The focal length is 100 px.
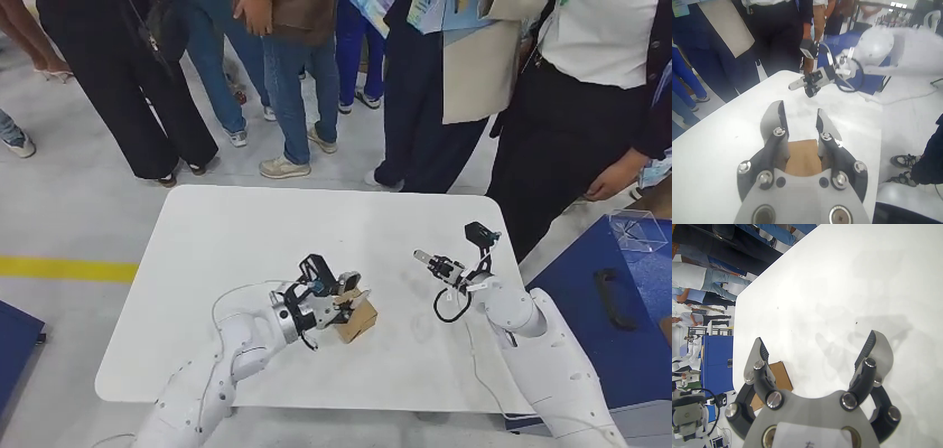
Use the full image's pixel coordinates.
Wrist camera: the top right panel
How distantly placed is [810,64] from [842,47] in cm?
92.5

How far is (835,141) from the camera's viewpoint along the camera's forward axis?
0.09 m

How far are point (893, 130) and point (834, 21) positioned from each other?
1834mm

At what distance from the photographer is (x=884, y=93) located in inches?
63.65

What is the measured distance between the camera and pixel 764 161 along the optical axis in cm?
6.7

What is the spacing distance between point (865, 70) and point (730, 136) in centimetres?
45.2

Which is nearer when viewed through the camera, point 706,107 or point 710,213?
point 710,213

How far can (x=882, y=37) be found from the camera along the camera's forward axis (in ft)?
0.68

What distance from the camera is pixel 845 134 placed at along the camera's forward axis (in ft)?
1.11

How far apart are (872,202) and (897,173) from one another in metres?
0.98

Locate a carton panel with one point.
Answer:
[803,159]

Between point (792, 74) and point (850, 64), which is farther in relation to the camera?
point (792, 74)

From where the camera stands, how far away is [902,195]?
1.530 ft

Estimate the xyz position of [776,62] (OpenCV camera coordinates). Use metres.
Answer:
(-0.220, -0.401, 0.816)

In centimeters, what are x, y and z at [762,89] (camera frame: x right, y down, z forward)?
(-20.8, -11.4, 50.8)

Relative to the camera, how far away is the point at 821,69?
0.931 ft

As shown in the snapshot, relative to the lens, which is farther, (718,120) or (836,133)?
(718,120)

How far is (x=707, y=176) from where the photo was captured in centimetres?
24.3
